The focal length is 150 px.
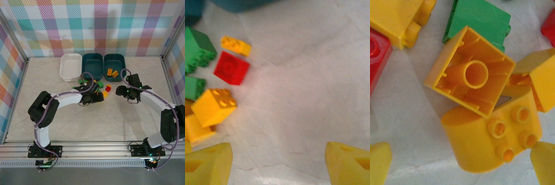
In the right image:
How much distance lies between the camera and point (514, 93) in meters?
0.093

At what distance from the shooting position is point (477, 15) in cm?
9.5

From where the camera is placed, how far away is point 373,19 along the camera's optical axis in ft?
0.204

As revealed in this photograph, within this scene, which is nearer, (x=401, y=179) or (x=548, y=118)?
(x=401, y=179)

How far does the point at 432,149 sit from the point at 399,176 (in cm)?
2.8

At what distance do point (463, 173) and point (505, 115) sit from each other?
0.068 meters

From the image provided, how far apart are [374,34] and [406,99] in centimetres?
4.3

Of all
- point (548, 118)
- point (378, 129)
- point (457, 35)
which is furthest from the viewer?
point (548, 118)

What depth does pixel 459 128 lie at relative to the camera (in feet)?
0.260

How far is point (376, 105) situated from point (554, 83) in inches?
4.63

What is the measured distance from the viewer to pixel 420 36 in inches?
3.90

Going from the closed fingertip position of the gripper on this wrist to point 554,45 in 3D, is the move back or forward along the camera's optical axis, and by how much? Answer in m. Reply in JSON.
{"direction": "forward", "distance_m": 0.042}

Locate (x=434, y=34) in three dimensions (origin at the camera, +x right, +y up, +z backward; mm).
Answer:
(-19, 39, -102)

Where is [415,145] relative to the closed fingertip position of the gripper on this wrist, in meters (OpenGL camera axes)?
(-0.032, -0.002, -0.012)

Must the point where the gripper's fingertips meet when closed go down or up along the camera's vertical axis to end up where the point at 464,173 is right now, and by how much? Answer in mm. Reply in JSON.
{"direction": "down", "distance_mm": 30}

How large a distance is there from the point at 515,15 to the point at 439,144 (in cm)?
11.8

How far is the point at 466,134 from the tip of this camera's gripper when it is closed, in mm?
19

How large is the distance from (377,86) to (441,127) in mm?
51

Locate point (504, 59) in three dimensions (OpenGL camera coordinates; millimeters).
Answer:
(20, 16, -75)

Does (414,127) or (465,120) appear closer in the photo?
(465,120)

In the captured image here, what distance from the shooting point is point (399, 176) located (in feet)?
0.335

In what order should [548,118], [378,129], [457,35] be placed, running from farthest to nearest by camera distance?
[548,118], [378,129], [457,35]

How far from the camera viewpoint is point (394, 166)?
0.101m

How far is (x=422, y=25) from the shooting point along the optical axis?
9.1 cm

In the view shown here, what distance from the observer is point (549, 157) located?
7.6cm

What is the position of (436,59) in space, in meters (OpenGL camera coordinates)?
(-0.016, 0.021, -0.095)

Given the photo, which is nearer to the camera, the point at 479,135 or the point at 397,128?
the point at 479,135
